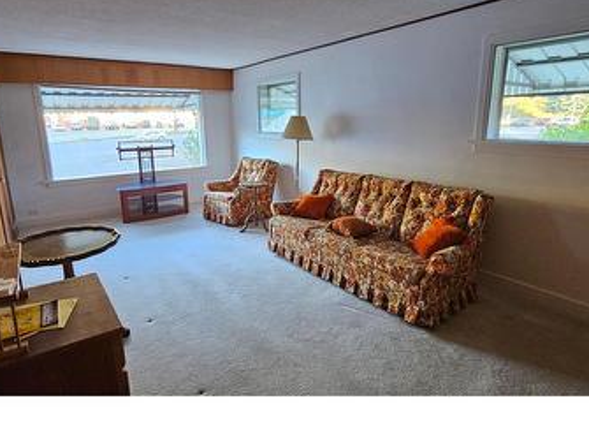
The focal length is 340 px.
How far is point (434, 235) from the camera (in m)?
2.486
